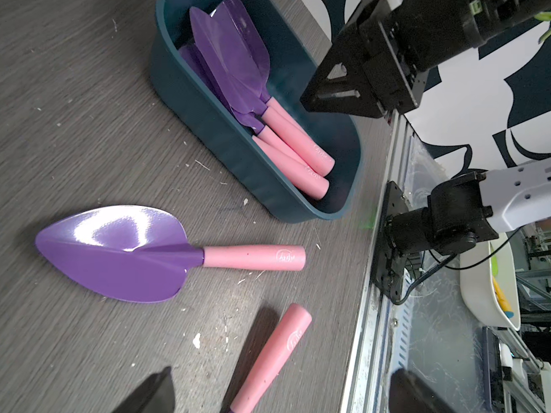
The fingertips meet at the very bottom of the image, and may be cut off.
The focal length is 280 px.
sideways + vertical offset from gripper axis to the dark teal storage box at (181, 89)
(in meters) 0.081 left and 0.080 up
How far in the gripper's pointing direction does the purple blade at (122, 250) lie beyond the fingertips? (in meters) 0.117
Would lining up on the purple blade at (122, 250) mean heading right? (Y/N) N
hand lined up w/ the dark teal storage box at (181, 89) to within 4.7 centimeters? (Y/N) N
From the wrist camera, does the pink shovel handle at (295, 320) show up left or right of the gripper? right
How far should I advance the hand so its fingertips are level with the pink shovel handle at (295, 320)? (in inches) 5.4
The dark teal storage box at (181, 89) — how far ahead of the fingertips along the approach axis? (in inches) 7.9
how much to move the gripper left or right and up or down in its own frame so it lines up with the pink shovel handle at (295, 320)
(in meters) 0.019 right and 0.101 down
